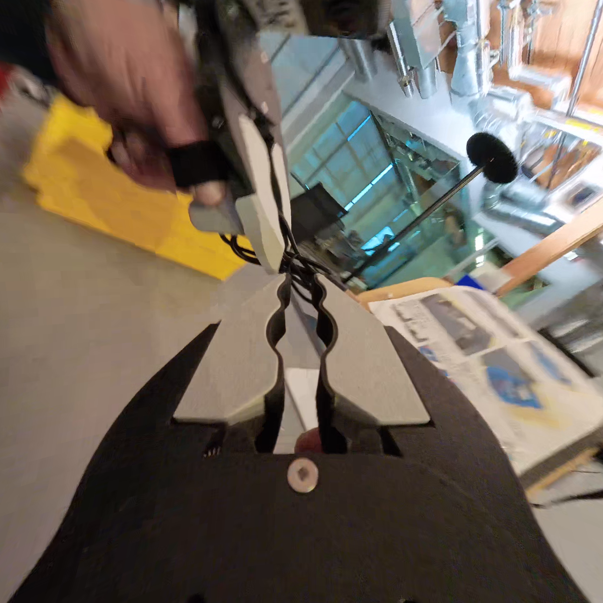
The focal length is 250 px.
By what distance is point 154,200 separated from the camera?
326mm

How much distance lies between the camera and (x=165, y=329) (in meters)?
0.31

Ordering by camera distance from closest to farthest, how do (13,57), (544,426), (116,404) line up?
(13,57)
(116,404)
(544,426)

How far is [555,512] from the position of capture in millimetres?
2982

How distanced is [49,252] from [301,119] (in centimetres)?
549.3

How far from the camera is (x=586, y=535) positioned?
2.83m

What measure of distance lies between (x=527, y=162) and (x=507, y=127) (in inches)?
49.82

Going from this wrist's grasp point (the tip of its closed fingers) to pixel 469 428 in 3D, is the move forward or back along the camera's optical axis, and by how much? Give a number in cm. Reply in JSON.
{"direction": "back", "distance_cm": 9.1}

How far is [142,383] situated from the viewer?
24.6 centimetres

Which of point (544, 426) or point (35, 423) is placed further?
point (544, 426)

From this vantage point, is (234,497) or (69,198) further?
(69,198)

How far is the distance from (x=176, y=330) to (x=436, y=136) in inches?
159.05

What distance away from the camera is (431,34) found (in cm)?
276.8

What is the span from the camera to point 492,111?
266.3 centimetres

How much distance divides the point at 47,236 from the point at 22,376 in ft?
0.55

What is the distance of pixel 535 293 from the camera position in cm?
346.1

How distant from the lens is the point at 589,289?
3.21 meters

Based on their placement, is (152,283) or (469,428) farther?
(152,283)

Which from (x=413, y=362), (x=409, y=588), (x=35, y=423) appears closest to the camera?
(x=409, y=588)

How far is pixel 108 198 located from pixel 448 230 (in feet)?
18.23

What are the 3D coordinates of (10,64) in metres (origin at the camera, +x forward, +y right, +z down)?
(0.141, -0.163, -0.133)

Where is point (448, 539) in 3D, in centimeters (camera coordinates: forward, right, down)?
(4.2, 2.4, 3.9)

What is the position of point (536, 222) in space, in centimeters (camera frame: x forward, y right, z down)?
(301.2, 279.5, -93.7)

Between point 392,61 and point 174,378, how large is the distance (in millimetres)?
5568

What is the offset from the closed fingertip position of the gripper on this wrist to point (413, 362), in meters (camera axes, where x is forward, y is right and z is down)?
(-0.073, 0.035, 0.034)

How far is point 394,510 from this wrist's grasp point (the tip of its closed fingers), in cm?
12.1

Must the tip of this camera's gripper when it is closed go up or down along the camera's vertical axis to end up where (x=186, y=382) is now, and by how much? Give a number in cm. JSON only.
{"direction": "down", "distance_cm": 3.8}
